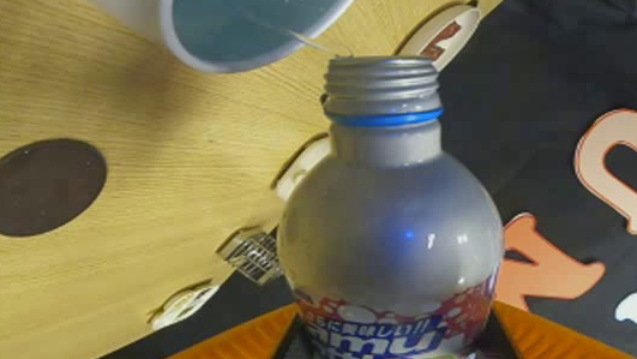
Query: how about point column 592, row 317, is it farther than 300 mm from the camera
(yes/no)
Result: yes
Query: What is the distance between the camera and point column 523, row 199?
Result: roughly 67.0 cm
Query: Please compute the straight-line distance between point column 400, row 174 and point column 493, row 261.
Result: roughly 4.0 cm
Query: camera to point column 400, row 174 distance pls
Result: roughly 9.5 cm
